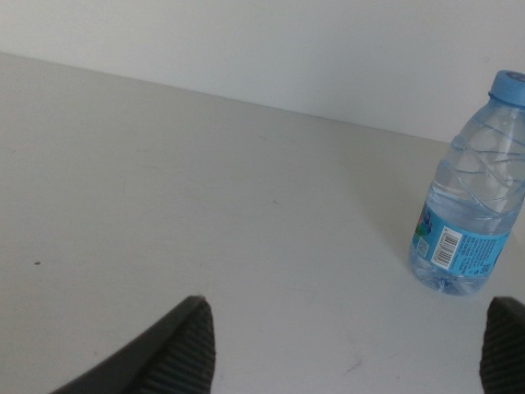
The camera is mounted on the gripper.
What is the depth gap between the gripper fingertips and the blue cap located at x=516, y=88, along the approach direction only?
roughly 22.1 centimetres
